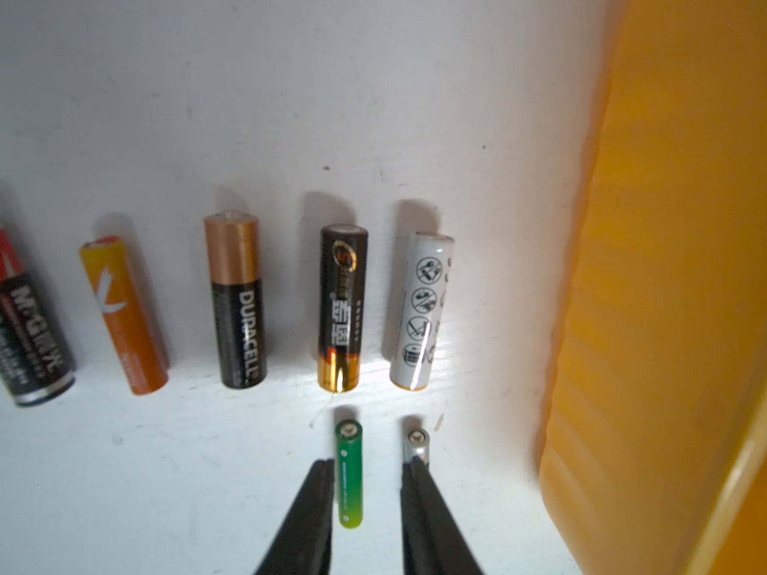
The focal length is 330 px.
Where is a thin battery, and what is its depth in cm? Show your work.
Location: (236, 306)
Edge pixels: (230, 211), (247, 387)
Span in pixels = sqrt((247 - 230)^2 + (387 - 211)^2) = 177 px
Physical span: about 4.8 cm
Depth = focal length * physical span / span in pixels = 330 * 4.8 / 177 = 8.9 cm
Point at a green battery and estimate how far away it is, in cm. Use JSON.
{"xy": [347, 429], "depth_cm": 12.1}
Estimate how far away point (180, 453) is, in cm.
11.8
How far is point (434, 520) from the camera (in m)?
0.070
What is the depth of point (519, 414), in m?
0.139
